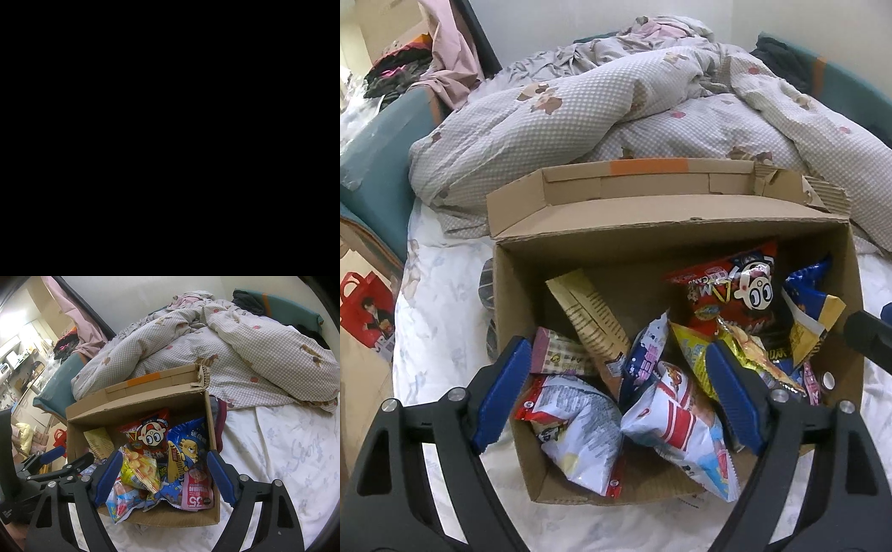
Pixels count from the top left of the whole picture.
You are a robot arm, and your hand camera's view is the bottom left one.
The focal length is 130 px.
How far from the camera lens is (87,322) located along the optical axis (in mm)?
684

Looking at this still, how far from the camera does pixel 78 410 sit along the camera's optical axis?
0.266 metres

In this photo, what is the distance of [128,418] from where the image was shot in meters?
0.245

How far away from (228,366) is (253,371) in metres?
0.078

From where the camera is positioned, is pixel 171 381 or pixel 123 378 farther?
pixel 123 378

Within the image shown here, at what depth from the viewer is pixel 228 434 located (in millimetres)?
245

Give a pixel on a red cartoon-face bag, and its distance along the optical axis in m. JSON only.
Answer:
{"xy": [148, 433], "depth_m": 0.209}

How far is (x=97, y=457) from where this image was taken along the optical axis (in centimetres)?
23.4

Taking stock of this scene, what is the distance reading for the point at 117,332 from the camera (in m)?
1.149

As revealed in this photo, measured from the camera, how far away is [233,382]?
1.006ft

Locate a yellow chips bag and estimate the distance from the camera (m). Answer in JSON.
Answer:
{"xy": [139, 471], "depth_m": 0.175}

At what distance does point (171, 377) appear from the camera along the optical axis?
33.2 cm

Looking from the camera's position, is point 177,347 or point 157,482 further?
point 177,347

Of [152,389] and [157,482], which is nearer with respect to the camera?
[157,482]

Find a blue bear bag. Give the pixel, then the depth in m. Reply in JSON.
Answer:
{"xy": [187, 446], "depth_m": 0.183}

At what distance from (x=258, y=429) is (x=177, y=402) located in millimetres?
189

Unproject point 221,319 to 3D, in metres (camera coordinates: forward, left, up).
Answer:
(0.337, -0.202, 0.352)

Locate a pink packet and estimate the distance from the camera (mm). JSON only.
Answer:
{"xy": [197, 492], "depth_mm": 174}

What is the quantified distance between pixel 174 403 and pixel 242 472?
0.587 feet

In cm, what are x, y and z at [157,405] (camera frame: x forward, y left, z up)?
(19.8, 1.0, 1.7)

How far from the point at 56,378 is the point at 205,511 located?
2.440 ft
